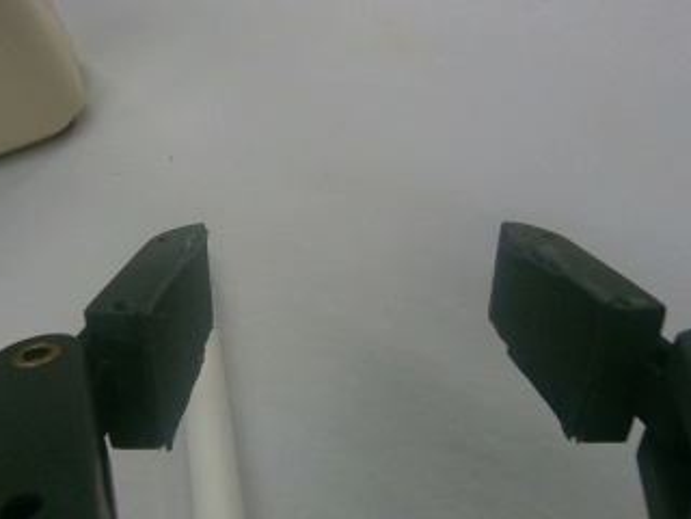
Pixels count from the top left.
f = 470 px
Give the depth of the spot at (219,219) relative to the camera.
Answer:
I'd estimate 17.9 centimetres.
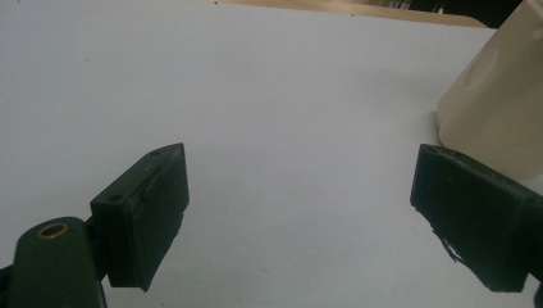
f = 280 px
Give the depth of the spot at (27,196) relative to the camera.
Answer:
I'd estimate 14.0 centimetres.
